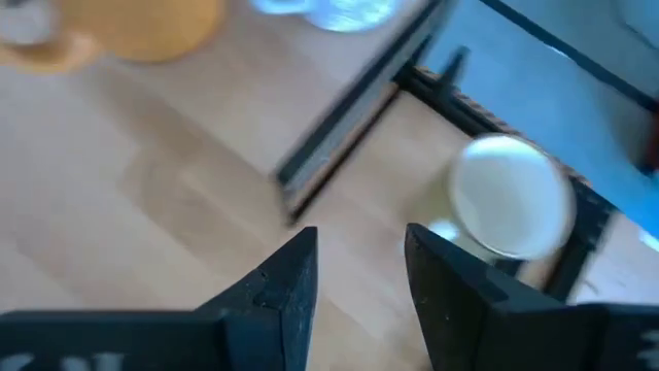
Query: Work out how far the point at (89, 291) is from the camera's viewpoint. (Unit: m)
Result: About 0.304 metres.
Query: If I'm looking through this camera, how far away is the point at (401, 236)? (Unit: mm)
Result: About 349 millimetres.
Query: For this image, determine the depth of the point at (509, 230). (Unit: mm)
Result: About 234 millimetres.
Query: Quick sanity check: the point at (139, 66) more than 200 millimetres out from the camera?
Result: Yep.
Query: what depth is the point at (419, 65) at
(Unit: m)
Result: About 0.381 metres.
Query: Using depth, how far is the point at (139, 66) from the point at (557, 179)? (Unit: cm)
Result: About 42.0 centimetres.
